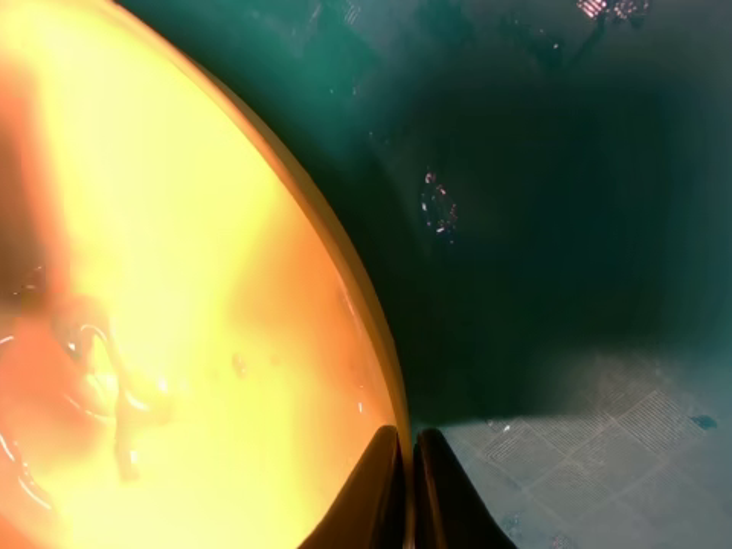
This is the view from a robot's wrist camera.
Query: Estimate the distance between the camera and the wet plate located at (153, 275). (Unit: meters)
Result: The wet plate located at (153, 275) sits about 0.112 m away.
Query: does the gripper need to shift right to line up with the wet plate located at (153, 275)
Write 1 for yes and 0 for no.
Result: 0
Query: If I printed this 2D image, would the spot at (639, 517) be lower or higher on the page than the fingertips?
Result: The spot at (639, 517) is lower in the 2D image.
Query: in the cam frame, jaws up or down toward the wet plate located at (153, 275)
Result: Up.
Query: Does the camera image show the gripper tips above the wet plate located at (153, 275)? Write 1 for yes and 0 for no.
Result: 0.
